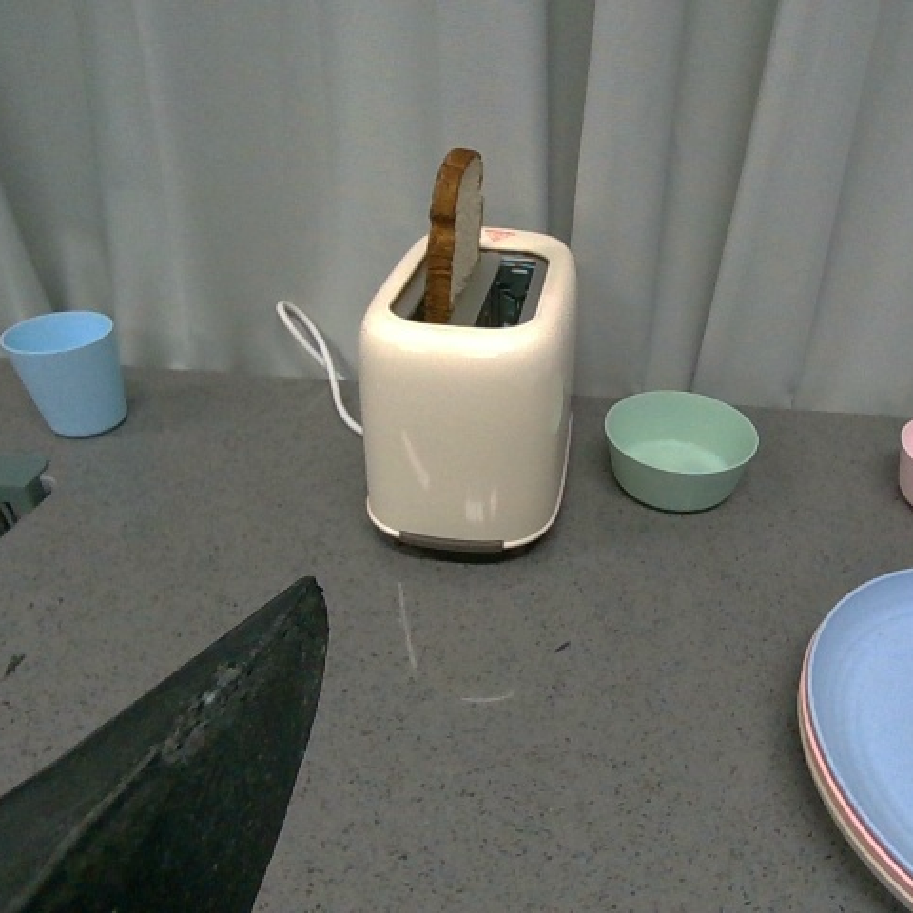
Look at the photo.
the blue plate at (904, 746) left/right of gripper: Right
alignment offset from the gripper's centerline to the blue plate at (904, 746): Right: 17cm / down: 26cm
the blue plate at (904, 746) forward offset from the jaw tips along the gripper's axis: 19cm
